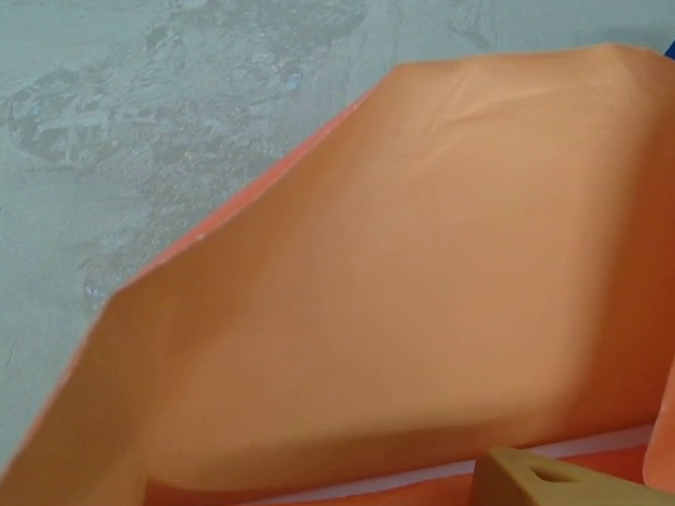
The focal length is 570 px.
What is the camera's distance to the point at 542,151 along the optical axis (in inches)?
3.31

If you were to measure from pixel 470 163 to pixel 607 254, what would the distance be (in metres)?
0.03

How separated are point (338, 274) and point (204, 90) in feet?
0.97

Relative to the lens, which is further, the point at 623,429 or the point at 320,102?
the point at 320,102

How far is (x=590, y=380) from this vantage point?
93mm

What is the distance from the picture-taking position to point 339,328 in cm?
8.0

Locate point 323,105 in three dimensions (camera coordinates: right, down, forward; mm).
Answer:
(-9, -90, 348)

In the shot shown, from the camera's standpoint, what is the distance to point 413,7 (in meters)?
0.41

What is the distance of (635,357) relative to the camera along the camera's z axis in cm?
9.3

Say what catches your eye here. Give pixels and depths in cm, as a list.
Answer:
- paper [406,290]: 8.3 cm

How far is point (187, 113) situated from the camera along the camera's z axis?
33.2 centimetres

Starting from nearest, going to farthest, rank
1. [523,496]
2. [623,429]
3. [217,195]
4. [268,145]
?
[523,496] → [623,429] → [217,195] → [268,145]

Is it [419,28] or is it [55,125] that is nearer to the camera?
[55,125]

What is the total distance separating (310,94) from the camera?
0.35 meters

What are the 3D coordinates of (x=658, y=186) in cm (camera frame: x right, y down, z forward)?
(4.6, -1.0, 8.6)

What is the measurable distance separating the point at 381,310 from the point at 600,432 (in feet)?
0.15

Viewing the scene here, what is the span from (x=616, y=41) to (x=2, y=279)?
418 millimetres

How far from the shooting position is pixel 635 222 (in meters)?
0.09
